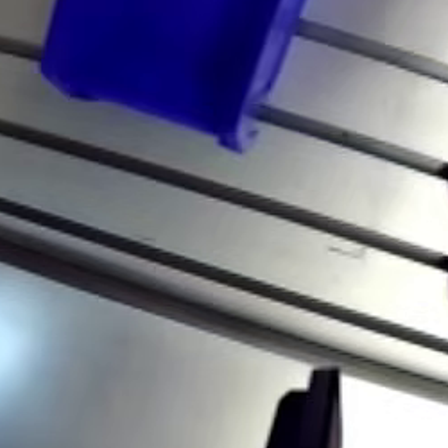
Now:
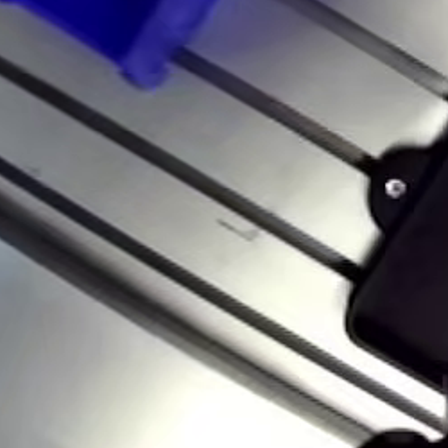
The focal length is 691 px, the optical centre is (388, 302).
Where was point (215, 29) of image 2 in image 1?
[286, 83]
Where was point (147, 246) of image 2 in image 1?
[268, 283]
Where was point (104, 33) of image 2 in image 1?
[192, 109]
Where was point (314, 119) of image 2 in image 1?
[394, 142]
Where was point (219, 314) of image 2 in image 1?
[342, 327]
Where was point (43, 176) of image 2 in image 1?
[158, 242]
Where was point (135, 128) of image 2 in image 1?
[234, 183]
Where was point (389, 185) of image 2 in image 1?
out of view
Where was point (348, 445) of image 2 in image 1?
out of view
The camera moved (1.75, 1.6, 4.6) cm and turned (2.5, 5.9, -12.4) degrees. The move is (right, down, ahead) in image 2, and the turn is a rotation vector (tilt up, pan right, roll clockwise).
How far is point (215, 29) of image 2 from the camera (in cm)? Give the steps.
Match in image 1: (286, 83)
Lens distortion: too large to triangulate
Estimated depth ≈ 29.6 cm
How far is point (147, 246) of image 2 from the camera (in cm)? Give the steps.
Match in image 1: (268, 283)
Lens distortion: too large to triangulate
Estimated depth ≈ 33.8 cm
